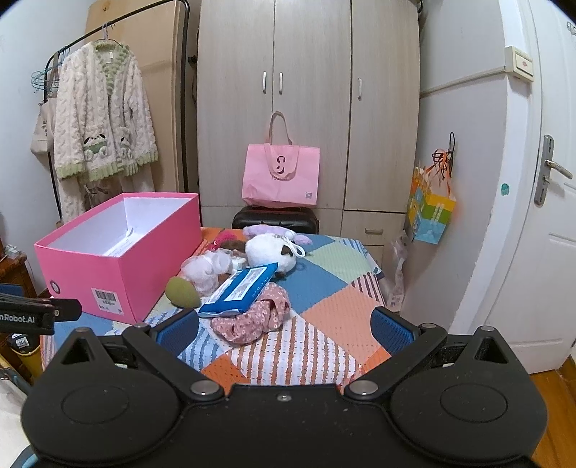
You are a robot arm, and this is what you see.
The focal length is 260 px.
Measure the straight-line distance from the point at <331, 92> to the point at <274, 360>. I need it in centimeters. 112.1 cm
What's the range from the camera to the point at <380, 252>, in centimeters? 137.3 cm
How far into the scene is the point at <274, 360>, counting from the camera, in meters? 0.298 m
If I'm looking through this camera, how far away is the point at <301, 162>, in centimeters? 107.6 cm
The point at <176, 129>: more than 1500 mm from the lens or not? no
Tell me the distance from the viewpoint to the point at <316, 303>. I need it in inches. 15.7 in
